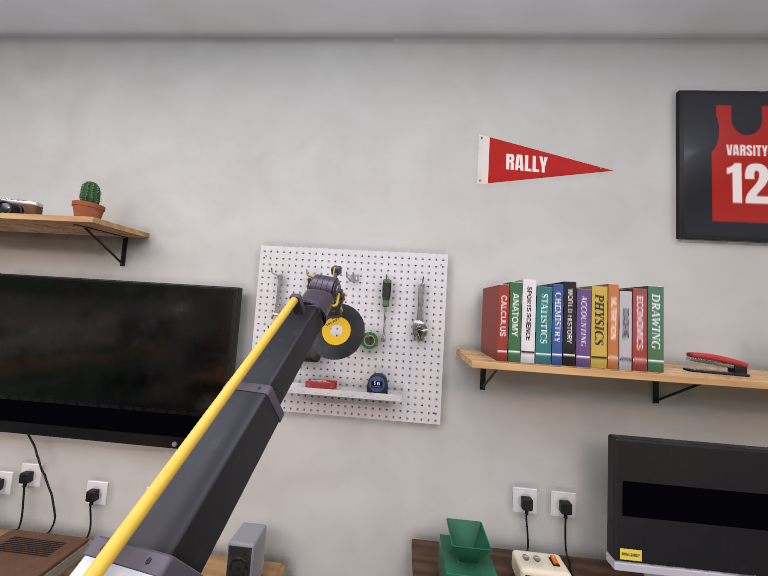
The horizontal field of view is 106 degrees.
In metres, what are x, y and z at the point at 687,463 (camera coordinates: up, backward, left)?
(-0.516, -0.859, -0.893)

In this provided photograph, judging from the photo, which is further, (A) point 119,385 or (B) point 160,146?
(B) point 160,146

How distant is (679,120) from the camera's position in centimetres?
107.7

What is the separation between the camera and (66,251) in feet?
3.955

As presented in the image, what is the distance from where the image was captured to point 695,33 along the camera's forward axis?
42.99 inches

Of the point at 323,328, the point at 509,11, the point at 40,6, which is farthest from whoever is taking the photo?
the point at 40,6

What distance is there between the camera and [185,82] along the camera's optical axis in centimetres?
122.5

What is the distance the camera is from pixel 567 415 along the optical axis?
104.6cm

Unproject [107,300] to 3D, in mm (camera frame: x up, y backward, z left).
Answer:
(-48, -1111, 1052)

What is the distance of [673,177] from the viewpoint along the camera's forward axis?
42.50 inches

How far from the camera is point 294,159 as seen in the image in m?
1.173

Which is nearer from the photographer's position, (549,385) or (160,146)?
(549,385)

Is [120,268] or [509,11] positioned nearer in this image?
[509,11]

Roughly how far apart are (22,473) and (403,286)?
1.628m

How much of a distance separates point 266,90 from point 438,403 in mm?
1413

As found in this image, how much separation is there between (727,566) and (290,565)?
4.470 feet

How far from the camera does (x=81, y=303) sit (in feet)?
3.662

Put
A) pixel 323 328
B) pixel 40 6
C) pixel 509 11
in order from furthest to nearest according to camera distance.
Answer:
pixel 40 6
pixel 509 11
pixel 323 328

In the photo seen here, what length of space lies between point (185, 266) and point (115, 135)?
65.1 centimetres

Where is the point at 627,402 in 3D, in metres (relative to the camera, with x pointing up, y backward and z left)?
(-0.407, -1.037, -0.865)

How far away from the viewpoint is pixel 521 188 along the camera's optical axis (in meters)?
1.110

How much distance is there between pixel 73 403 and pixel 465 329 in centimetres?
149.1

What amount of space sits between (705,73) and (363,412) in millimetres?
1801
